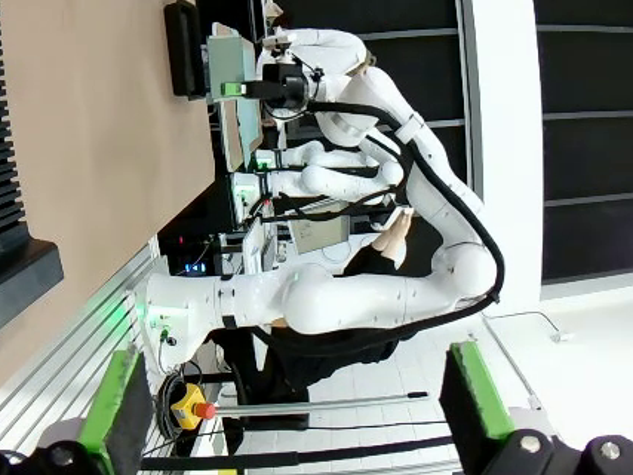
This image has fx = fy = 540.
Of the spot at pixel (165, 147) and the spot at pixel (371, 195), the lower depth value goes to the spot at pixel (165, 147).
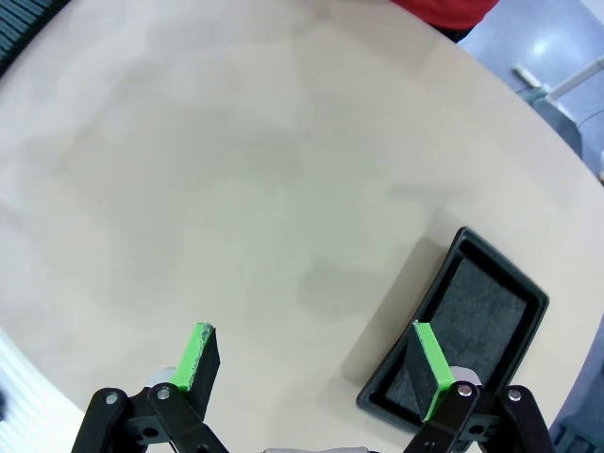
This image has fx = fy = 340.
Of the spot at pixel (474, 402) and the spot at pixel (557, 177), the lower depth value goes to the spot at pixel (474, 402).
